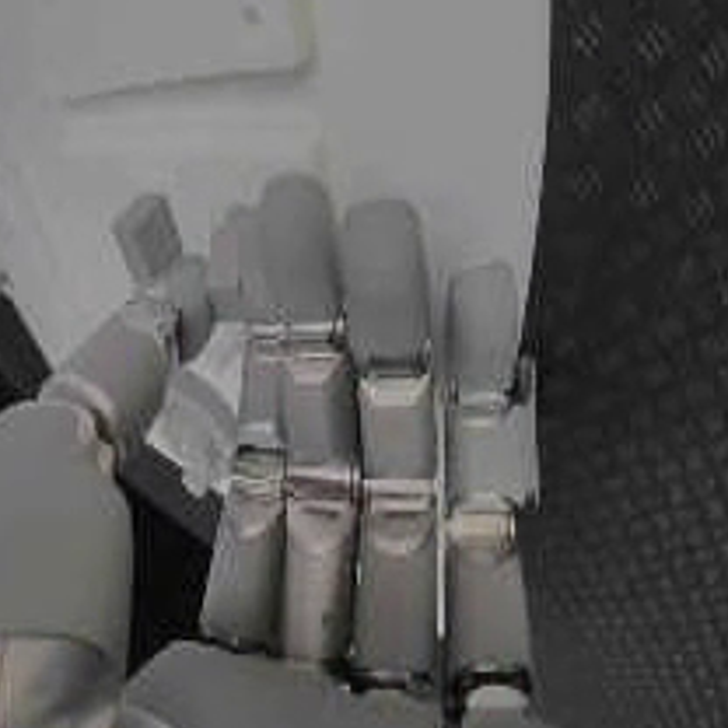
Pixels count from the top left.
[request] Between the point at 456,159 and the point at 113,197, what's the distance (inches)? No need to be exact. Number only.
[reply] 5
[request] How far is the point at 61,285 beyond the point at 113,197 as seen from the camera (inches)? No need to be exact. Number only.
[reply] 3
[request] So how far away from us is the point at 456,159 in this picture (inches)? No need to be exact. Number only.
[reply] 4
[request] In this picture, how far from the camera is the point at 306,509 (inches)? No need to be exact. Number only.
[reply] 4
[request] Depth estimate for the point at 141,236, please. Give it in inches. No need to be exact. Number only.
[reply] 5
[request] Depth estimate for the point at 285,162, please. Give it in inches. No need to be exact. Number only.
[reply] 5
